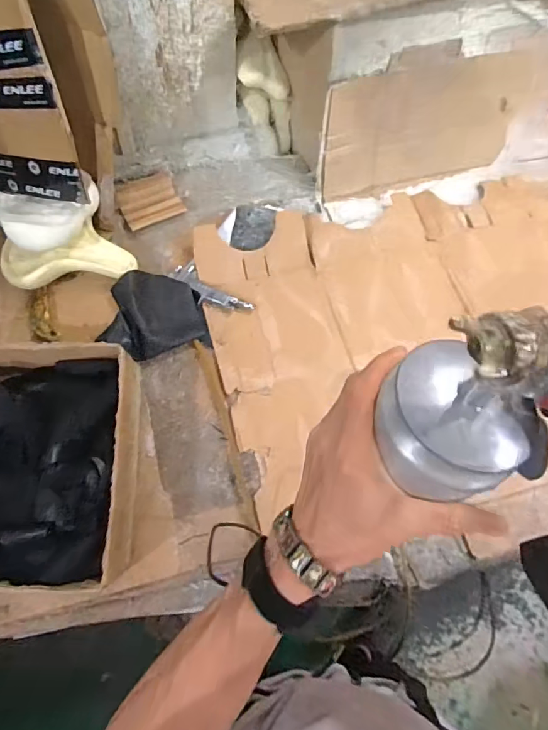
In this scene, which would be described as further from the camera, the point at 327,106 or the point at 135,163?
the point at 135,163

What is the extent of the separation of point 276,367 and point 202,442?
0.636ft

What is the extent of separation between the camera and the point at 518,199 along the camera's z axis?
102.7 cm

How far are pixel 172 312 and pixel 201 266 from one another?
0.115 m

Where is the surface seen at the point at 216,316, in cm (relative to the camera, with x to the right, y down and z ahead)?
(-11.1, -9.6, 84.7)

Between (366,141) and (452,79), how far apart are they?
206mm

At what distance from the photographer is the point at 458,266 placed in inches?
36.58

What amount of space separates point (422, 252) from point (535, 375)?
725 mm

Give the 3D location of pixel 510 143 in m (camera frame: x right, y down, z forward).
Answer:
(0.549, -0.523, 1.063)

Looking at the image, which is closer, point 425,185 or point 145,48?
point 145,48

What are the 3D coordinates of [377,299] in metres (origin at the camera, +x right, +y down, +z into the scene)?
(0.200, -0.134, 0.908)

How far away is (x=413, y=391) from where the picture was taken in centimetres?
28.7

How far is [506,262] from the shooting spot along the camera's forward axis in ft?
3.033

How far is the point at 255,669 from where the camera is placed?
0.373 metres

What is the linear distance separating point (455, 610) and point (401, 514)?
1.351 m

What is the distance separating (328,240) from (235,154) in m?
0.301

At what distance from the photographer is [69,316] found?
817 mm

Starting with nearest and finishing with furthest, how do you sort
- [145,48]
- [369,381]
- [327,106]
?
1. [369,381]
2. [145,48]
3. [327,106]

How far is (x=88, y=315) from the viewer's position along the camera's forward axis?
825mm

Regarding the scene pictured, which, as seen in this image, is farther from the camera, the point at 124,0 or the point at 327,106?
the point at 327,106

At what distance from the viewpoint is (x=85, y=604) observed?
68.9cm

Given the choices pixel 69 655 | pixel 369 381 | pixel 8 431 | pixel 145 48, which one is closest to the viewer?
pixel 369 381

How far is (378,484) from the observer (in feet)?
1.061
